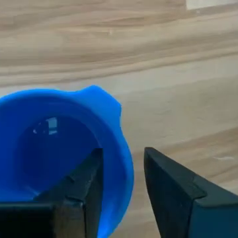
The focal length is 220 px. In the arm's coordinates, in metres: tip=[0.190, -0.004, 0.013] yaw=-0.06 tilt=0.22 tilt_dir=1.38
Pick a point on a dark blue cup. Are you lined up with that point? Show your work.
Dark blue cup: at (39, 152)
Spot straight below the gripper: (126, 156)
Offset right in the picture ~ -0.049 m
Offset up in the picture ~ -0.003 m
Picture right, in the arm's axes = (cos(yaw), sin(yaw)) = (cos(-0.06), sin(-0.06)) = (0.998, -0.060)
Picture up, in the arm's axes = (-sin(yaw), cos(yaw)) = (0.060, 0.998)
Move = offset right * picture right + offset up * picture up = -0.049 * (0.998, -0.060) + (-0.003) * (0.060, 0.998) = (-0.049, 0.000) m
New position = tip + move = (0.190, -0.004) + (-0.049, 0.000) = (0.141, -0.004) m
Distance to move = sqrt((-0.049)**2 + 0.000**2) = 0.049 m
Lined up (within 0.02 m)? 0.049 >= 0.02, so no
